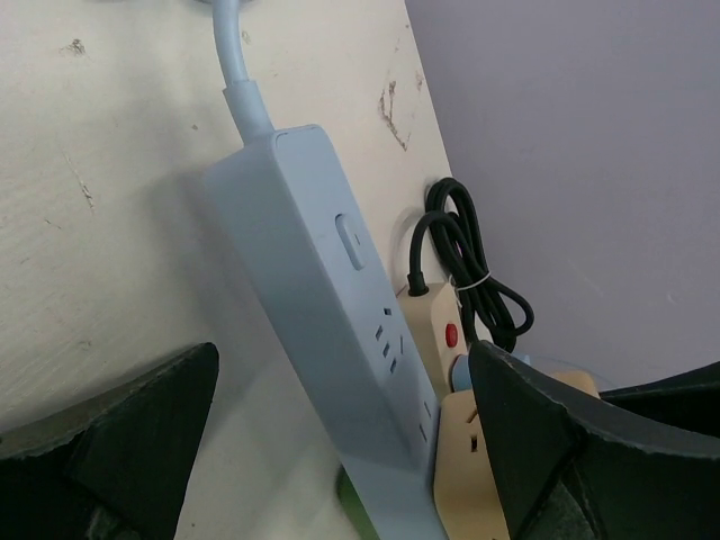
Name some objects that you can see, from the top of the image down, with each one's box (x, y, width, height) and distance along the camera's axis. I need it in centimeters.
light blue power strip: [205, 126, 242, 414], 11.2 cm
black coiled cable: [408, 178, 126, 174], 32.8 cm
beige power strip: [397, 284, 71, 115], 25.6 cm
beige power strip: [434, 371, 164, 169], 13.0 cm
green object: [336, 469, 44, 71], 20.2 cm

